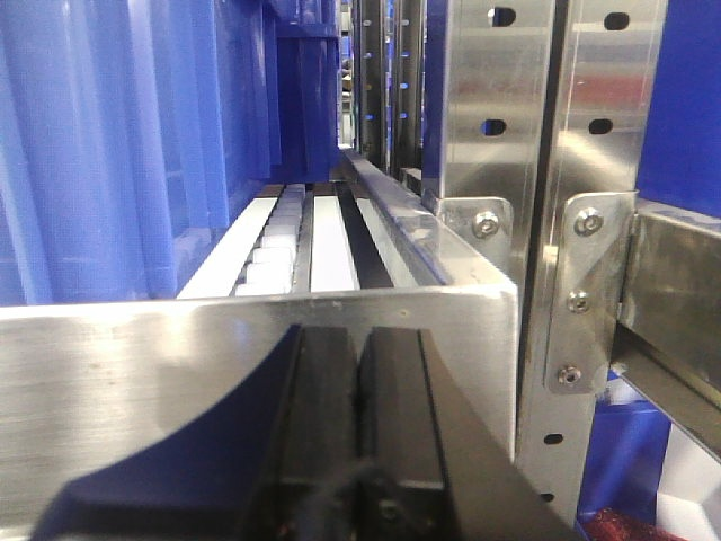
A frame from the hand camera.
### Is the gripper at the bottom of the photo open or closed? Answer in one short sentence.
The gripper looks closed or almost closed.

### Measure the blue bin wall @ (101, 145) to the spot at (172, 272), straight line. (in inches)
approx. 1.9 inches

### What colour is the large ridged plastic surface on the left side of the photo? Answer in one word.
Blue

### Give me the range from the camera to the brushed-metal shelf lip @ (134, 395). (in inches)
approx. 6.2 inches

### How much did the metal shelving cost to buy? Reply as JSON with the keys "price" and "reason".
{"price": null, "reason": "A photo can't show what the shelving cost."}

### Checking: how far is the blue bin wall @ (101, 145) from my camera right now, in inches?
approx. 6.1 inches

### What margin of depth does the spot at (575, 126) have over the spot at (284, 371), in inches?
approx. 7.0 inches

